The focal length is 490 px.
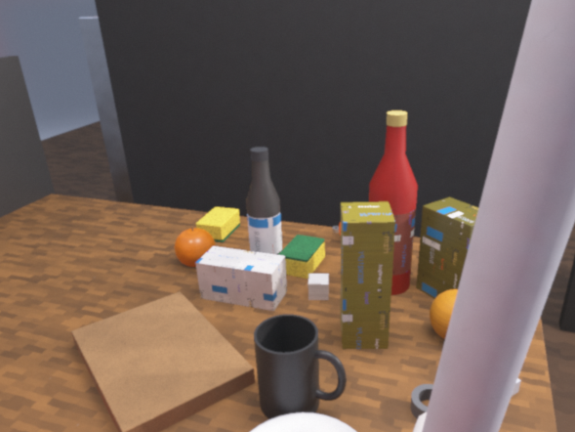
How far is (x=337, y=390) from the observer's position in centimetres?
57.1

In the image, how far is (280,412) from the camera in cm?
57.7

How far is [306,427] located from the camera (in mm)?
560

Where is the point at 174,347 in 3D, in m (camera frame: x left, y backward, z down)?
(0.159, -0.687, 0.185)

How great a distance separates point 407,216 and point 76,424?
544mm

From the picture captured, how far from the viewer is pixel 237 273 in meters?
0.795

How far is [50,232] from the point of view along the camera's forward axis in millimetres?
1128

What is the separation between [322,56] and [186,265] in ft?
2.236

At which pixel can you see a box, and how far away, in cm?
(366,274), 65.1 cm

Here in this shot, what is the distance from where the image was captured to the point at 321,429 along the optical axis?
21.89 inches

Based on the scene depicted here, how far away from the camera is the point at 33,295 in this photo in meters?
0.881

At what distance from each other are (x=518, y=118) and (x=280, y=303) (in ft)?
2.022

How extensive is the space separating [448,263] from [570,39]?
0.574 meters

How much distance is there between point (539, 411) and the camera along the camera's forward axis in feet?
1.901

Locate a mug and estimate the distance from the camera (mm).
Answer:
(292, 370), 550 mm

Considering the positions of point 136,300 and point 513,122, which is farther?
point 136,300

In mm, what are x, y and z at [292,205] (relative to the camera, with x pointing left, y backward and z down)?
(-15, -1499, -31)

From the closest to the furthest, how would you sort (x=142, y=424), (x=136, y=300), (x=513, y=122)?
(x=513, y=122)
(x=142, y=424)
(x=136, y=300)

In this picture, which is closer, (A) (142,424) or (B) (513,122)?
(B) (513,122)
